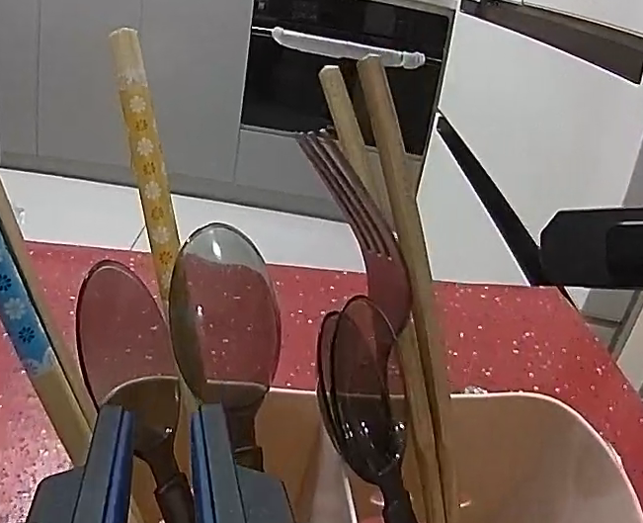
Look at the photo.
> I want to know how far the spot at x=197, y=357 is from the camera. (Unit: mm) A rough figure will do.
155
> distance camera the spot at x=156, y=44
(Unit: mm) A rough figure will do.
1729
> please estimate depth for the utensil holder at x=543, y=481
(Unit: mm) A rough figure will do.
193
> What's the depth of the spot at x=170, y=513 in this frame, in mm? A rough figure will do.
136
